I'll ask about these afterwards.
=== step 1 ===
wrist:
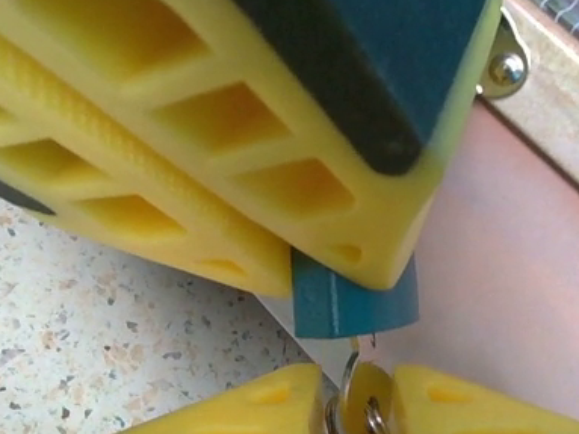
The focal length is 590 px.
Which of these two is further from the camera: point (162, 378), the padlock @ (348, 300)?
point (162, 378)
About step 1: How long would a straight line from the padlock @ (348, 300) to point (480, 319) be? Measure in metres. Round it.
0.04
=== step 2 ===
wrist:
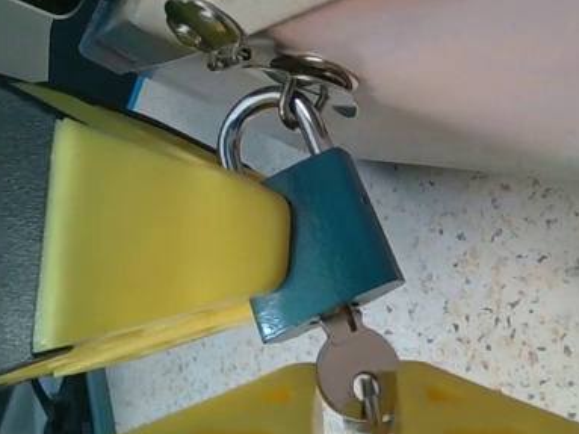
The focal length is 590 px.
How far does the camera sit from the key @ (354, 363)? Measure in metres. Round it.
0.09
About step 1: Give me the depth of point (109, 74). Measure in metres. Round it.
0.04
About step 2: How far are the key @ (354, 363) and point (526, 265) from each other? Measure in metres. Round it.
0.08
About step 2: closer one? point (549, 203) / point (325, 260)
point (325, 260)
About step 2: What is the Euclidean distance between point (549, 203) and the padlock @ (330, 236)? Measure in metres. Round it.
0.09
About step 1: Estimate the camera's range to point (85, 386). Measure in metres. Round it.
0.15
